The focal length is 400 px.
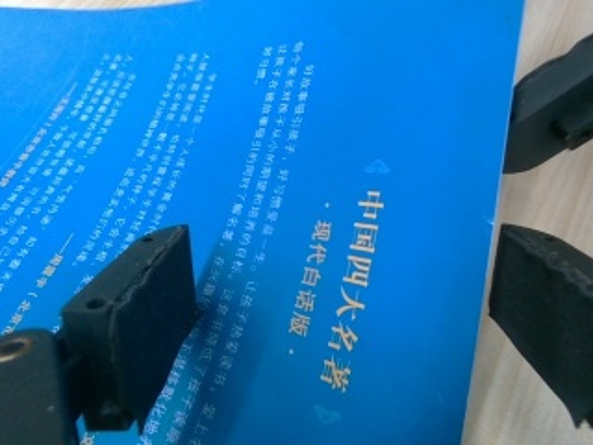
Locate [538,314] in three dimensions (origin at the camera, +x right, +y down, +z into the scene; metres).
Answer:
(0.046, 0.017, 0.075)

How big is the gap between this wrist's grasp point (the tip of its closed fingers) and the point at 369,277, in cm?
1.5

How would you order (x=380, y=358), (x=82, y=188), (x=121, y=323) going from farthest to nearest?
(x=82, y=188) → (x=380, y=358) → (x=121, y=323)

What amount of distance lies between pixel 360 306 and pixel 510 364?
53mm

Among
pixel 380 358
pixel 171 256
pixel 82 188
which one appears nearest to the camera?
pixel 171 256

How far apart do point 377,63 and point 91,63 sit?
0.438ft

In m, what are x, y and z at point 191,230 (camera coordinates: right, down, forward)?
(-0.036, 0.003, 0.139)

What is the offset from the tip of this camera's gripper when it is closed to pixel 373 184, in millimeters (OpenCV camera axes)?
(13, -19, 19)

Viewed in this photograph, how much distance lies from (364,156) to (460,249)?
0.145ft

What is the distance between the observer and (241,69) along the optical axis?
0.168 meters

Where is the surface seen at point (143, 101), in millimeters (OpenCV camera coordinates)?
(-66, -52, 173)

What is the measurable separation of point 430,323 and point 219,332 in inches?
2.29

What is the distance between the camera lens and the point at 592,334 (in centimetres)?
6.2

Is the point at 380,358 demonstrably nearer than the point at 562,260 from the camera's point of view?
No

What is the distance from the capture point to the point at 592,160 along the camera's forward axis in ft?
0.533

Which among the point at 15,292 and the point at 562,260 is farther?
the point at 15,292

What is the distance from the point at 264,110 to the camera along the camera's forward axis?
0.156 meters

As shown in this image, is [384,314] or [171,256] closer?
[171,256]

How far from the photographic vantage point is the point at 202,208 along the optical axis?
0.143 meters

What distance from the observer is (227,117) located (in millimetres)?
159

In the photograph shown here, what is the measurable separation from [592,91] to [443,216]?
5.7 cm

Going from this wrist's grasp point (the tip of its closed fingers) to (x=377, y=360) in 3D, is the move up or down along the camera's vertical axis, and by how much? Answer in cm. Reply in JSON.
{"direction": "down", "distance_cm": 3.1}

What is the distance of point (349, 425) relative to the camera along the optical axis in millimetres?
104

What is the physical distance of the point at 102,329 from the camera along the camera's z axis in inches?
2.41

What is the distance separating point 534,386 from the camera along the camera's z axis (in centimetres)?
12.0

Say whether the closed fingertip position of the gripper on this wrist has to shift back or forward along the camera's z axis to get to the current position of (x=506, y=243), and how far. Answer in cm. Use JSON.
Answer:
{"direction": "back", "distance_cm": 2.6}
